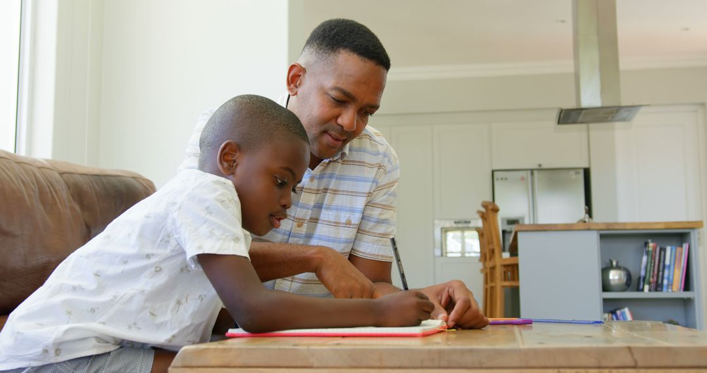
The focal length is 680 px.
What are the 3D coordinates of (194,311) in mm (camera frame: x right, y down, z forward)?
(-238, 187, 1012)

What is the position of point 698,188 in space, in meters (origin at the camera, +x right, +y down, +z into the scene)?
(3.59, 0.02, 7.04)

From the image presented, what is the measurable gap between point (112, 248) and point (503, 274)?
4758 millimetres

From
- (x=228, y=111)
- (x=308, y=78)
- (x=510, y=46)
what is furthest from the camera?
(x=510, y=46)

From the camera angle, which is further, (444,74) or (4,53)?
(444,74)

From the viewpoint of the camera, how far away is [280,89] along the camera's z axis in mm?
2689

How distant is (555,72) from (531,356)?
721 centimetres

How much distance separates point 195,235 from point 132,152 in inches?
78.7

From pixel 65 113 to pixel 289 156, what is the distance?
183cm

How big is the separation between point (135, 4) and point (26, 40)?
486mm

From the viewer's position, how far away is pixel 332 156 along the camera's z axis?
5.00ft

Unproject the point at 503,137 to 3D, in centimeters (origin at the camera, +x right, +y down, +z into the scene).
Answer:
(164, -54, 739)

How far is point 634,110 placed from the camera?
4855 mm

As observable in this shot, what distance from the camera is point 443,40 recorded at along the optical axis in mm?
6621

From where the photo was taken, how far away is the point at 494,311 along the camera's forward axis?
18.7 feet

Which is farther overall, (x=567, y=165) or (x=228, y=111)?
(x=567, y=165)

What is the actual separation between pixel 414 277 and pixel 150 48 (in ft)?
16.6

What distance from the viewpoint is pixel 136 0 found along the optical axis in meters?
2.82

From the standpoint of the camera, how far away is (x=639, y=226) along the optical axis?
3951 millimetres

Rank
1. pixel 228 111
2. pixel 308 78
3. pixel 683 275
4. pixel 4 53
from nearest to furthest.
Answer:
pixel 228 111
pixel 308 78
pixel 4 53
pixel 683 275

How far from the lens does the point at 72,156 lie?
103 inches

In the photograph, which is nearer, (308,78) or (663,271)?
(308,78)

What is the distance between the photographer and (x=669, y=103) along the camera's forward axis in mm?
7109
